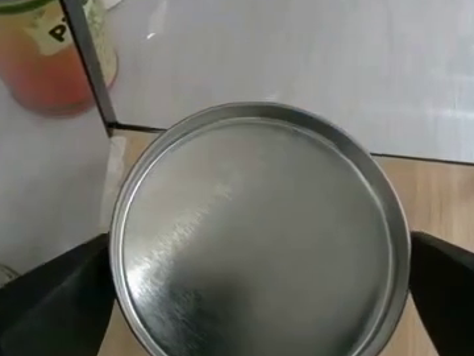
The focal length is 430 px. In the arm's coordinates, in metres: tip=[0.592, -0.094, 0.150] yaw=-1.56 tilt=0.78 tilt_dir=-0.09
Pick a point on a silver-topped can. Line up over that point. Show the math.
Silver-topped can: at (258, 252)
Going straight down, the gripper lands at: (271, 258)
Offset right in the image: about -0.005 m
Offset up in the image: about -0.001 m
Image right, in the arm's axes = (cos(yaw), sin(yaw)) = (cos(-1.56), sin(-1.56)) = (0.011, -1.000)
Image up, in the arm's axes = (-sin(yaw), cos(yaw)) = (1.000, 0.011)
Move = offset right * image right + offset up * image up = -0.005 * (0.011, -1.000) + (-0.001) * (1.000, 0.011) = (-0.001, 0.005) m
Target = tip + move = (0.592, -0.094) + (-0.001, 0.005) = (0.591, -0.089) m
Length of the move = sqrt((-0.001)^2 + 0.005^2) = 0.005 m
Lined up already (within 0.02 m)? 0.005 < 0.02, so yes
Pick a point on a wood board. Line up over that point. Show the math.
Wood board: at (460, 212)
Going straight down, the gripper lands at: (271, 258)
Offset right in the image: about 0.111 m
Offset up in the image: about 0.046 m
Image right, in the arm's axes = (cos(yaw), sin(yaw)) = (cos(-1.56), sin(-1.56)) = (0.011, -1.000)
Image up, in the arm's axes = (-sin(yaw), cos(yaw)) = (1.000, 0.011)
Move = offset right * image right + offset up * image up = 0.111 * (0.011, -1.000) + 0.046 * (1.000, 0.011) = (0.047, -0.110) m
Target = tip + move = (0.592, -0.094) + (0.047, -0.110) = (0.639, -0.204) m
Length of the move = sqrt(0.047^2 + (-0.110)^2) = 0.120 m
Lined up already (within 0.02 m)? 0.120 >= 0.02, so no
